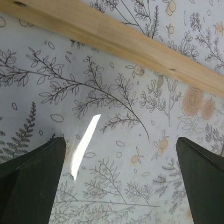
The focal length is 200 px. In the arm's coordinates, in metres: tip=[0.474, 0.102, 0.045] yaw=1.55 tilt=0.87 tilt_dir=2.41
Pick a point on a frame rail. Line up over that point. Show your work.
Frame rail: at (136, 46)
Where the gripper would land: (101, 128)
Gap right in the image ≈ 0.023 m
Gap up in the image ≈ 0.067 m
Image right, in the arm's axes = (cos(yaw), sin(yaw)) = (cos(1.55), sin(1.55)) = (0.021, 1.000)
Image up, in the arm's axes = (-sin(yaw), cos(yaw)) = (-1.000, 0.021)
Move = gap right × image right + gap up × image up = 0.023 × (0.021, 1.000) + 0.067 × (-1.000, 0.021) = (-0.067, 0.024) m
New position = tip + move = (0.474, 0.102) + (-0.067, 0.024) = (0.407, 0.126) m
Length of the move = √((-0.067)² + 0.024²) = 0.071 m
Lined up already (within 0.02 m)? 0.071 ≥ 0.02, so no
